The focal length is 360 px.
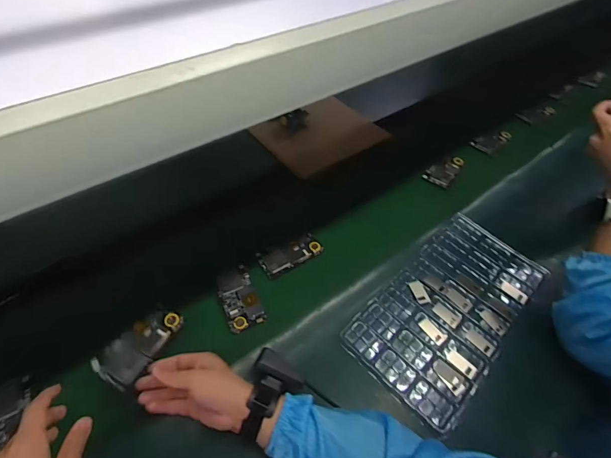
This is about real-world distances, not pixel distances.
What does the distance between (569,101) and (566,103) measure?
13 millimetres

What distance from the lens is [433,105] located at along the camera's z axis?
44.09 inches

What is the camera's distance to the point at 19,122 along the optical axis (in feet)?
0.610

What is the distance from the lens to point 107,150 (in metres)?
0.224

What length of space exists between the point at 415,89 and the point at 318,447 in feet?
3.596

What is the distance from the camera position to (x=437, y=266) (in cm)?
69.3

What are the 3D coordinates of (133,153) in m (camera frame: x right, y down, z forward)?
(-0.112, -0.049, 0.232)

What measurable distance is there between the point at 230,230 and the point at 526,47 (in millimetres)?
868

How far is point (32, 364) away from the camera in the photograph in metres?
0.542

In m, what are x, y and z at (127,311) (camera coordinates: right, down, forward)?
(-0.304, 0.140, 0.616)

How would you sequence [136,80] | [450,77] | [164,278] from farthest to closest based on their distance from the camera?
[450,77]
[164,278]
[136,80]

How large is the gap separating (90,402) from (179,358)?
0.178 meters

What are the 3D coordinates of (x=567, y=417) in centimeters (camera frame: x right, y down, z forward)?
(55.3, 39.7, 79.2)

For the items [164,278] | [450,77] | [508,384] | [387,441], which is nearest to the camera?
[387,441]

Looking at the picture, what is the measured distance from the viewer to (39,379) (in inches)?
21.27

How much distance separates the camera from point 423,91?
1.160 m

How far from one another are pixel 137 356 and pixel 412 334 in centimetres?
42.6

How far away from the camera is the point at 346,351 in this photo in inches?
23.05

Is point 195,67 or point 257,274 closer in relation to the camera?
point 195,67

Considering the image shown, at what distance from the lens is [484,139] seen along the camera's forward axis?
0.942 metres

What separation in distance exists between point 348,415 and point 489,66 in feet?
3.146

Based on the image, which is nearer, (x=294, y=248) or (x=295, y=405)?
(x=295, y=405)

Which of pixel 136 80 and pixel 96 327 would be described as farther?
pixel 96 327
